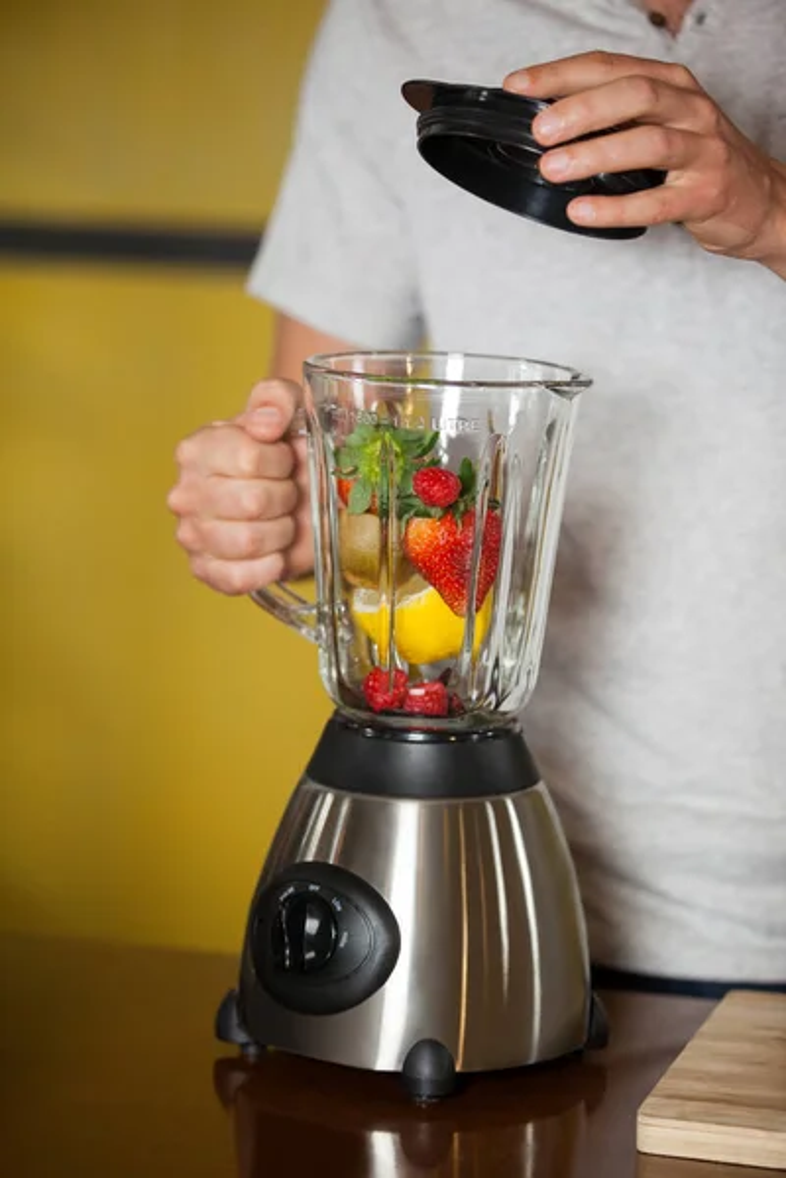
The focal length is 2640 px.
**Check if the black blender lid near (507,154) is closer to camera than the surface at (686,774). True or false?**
True.

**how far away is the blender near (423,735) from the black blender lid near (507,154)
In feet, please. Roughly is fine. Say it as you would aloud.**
One foot.

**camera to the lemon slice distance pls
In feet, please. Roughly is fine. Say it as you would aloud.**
Four feet.

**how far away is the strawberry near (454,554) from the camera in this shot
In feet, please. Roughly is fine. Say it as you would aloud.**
Four feet.

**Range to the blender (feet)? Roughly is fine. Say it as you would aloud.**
Four feet.

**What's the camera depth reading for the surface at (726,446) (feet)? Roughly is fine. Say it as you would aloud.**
Five feet.

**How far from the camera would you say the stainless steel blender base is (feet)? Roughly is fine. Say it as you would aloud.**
Four feet.

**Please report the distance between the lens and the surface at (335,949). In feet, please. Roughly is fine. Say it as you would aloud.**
Four feet.

